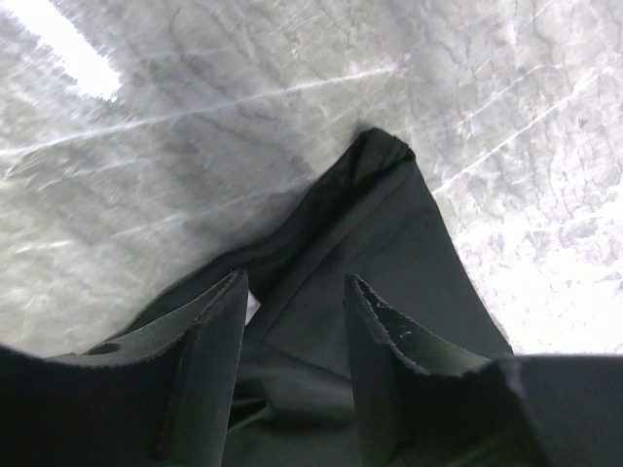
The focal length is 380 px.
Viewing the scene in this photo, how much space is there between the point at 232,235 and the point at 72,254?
59 mm

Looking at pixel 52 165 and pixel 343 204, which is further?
pixel 343 204

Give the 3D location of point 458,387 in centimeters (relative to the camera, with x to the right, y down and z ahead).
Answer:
(1.7, 1.7, 4.3)

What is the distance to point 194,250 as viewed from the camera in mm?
153

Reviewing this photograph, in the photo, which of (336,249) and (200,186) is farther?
(336,249)

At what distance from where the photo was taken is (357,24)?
12.1 cm

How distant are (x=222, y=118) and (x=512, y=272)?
0.182m

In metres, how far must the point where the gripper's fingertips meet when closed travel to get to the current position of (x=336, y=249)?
0.028

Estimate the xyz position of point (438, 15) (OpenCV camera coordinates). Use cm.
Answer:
(4.3, -7.4, 12.6)

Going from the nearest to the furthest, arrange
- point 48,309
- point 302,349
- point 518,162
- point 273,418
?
point 48,309 < point 518,162 < point 302,349 < point 273,418

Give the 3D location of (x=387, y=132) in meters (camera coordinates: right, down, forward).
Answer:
(0.030, -0.040, 0.146)

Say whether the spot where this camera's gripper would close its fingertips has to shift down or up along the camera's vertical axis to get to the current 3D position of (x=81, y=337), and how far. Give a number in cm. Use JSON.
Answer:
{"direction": "down", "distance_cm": 2.6}

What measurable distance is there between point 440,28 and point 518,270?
14.9cm

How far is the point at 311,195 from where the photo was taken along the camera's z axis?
15.3 cm

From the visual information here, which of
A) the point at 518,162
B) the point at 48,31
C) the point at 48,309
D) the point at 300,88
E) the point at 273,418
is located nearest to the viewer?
the point at 48,31

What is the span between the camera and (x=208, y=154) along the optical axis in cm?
13.3

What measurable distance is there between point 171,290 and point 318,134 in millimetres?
89

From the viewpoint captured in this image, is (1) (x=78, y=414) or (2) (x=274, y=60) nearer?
(1) (x=78, y=414)

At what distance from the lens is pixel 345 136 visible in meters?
0.142

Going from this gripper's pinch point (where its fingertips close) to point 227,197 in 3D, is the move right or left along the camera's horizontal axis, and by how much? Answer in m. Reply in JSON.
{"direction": "left", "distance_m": 0.025}

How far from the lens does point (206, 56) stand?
115 millimetres

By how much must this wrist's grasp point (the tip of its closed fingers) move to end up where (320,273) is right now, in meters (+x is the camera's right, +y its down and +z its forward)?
(0.011, 0.000, 0.025)

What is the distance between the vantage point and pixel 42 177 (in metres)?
0.122

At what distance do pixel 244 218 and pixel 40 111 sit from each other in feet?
0.241

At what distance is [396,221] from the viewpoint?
17.0 centimetres

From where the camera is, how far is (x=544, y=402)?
1.20 inches

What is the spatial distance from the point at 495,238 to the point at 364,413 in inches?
5.46
